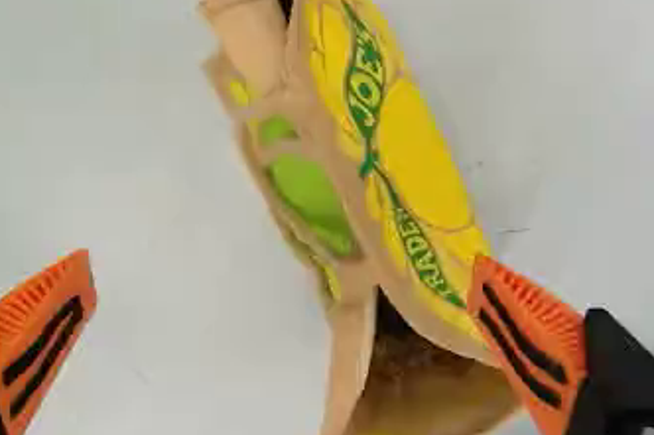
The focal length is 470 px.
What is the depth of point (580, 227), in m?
0.603
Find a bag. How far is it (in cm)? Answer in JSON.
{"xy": [347, 156], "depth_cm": 35.7}
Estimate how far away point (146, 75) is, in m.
0.641
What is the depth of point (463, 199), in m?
0.513
